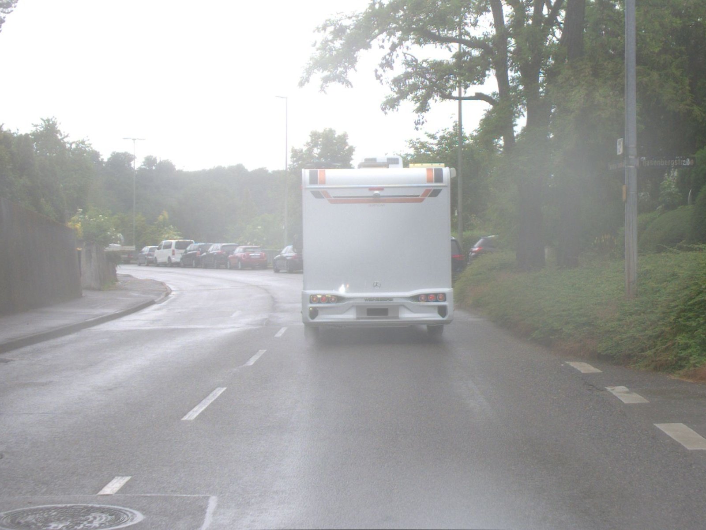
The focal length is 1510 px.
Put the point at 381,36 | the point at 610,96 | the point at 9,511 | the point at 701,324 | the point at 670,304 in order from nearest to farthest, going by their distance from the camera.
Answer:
the point at 9,511 → the point at 701,324 → the point at 670,304 → the point at 610,96 → the point at 381,36

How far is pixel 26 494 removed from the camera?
927 cm

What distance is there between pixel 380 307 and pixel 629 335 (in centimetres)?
440

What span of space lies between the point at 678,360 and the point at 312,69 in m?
15.0

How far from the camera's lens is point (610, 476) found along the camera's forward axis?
9859 millimetres

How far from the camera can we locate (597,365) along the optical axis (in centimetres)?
1853

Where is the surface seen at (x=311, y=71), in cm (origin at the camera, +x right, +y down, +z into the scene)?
(-85, -393, 3100)

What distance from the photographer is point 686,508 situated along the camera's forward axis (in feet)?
28.9

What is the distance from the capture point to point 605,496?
9.17 m

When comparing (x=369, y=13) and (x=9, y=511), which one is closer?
(x=9, y=511)

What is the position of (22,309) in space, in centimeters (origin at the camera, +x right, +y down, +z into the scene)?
(-684, 91, 3137)

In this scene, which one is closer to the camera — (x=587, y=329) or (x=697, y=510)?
(x=697, y=510)

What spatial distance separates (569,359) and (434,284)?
10.2ft

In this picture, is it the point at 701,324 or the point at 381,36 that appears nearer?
the point at 701,324

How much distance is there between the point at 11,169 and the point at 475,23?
1064 cm

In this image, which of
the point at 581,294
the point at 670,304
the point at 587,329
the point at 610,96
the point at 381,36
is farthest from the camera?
the point at 381,36

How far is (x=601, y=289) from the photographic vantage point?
21.7 m

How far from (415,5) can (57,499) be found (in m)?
28.8

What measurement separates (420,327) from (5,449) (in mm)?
11080

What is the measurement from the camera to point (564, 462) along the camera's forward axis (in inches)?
419

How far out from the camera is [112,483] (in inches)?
376

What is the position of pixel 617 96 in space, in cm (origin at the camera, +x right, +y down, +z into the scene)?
(455, -289, 2600)

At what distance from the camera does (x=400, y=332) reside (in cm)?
2175
